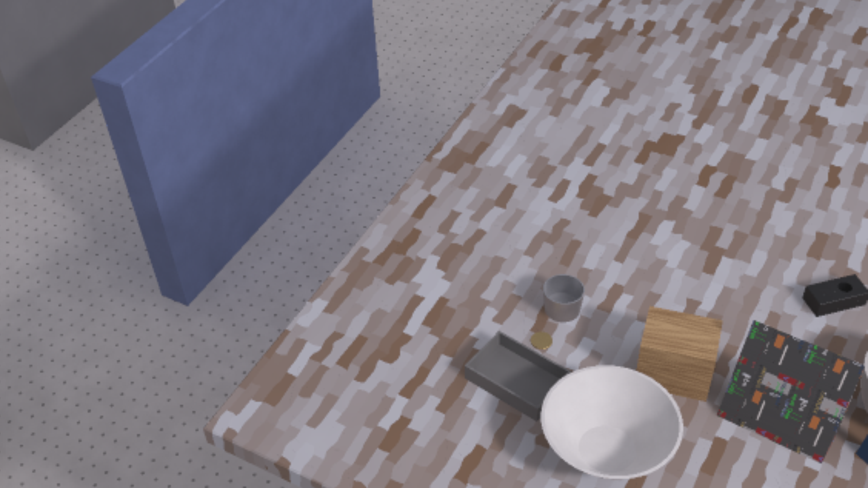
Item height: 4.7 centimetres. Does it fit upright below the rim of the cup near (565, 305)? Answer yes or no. No.
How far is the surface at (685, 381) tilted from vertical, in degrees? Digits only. 0
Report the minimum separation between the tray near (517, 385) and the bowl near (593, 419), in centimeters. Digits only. 2.5
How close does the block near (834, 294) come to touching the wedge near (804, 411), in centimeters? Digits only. 13.5
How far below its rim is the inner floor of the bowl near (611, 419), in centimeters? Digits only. 5.0
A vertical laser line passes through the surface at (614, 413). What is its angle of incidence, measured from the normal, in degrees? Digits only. 52
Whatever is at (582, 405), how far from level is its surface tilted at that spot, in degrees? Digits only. 53
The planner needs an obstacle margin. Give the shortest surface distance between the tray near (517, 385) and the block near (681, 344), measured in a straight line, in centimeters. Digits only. 6.7
